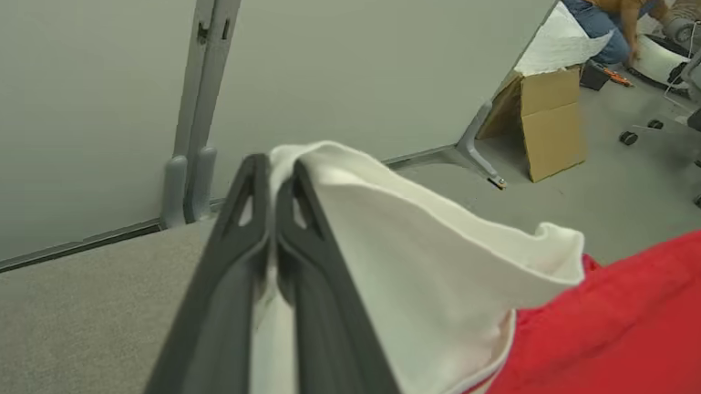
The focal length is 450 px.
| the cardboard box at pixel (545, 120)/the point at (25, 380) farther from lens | The cardboard box at pixel (545, 120). |
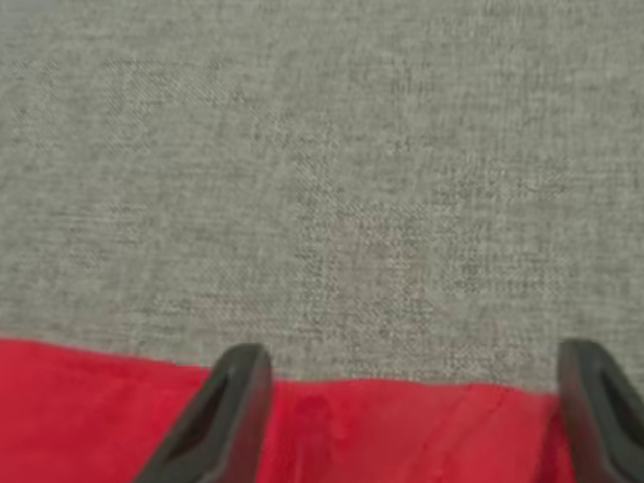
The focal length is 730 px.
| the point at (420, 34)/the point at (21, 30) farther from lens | The point at (21, 30). |
